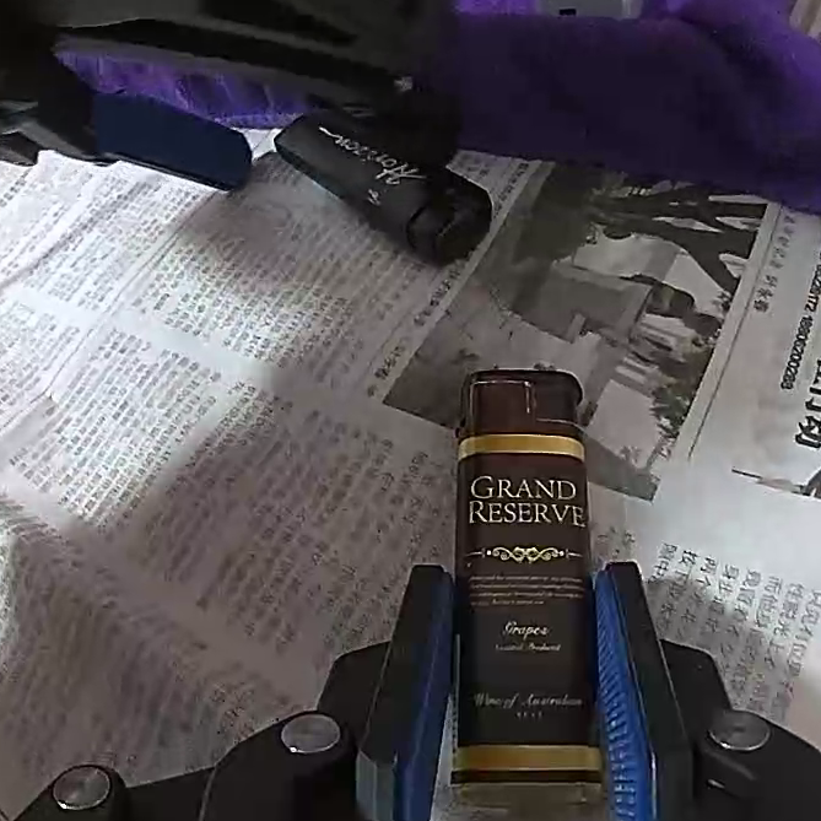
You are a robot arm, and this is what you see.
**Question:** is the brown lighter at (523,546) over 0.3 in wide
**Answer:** Yep

